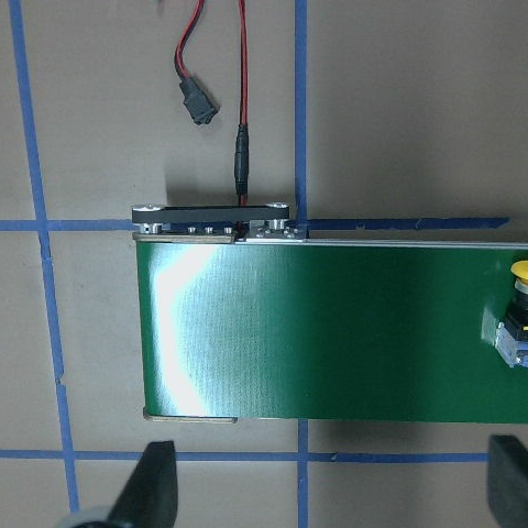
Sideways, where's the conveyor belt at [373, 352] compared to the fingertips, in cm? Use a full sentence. The off-center distance of the conveyor belt at [373, 352] from the gripper centerline is 5.5 cm to the right.
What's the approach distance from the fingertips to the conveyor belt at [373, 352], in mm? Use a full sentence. The remaining forward travel before the fingers are even with the conveyor belt at [373, 352] is 250 mm.
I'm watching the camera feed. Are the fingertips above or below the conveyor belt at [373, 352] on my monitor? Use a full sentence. In the shot, the fingertips are below the conveyor belt at [373, 352].
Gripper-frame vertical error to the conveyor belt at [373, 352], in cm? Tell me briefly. Go 4.1 cm down.
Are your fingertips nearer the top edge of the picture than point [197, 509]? Yes.
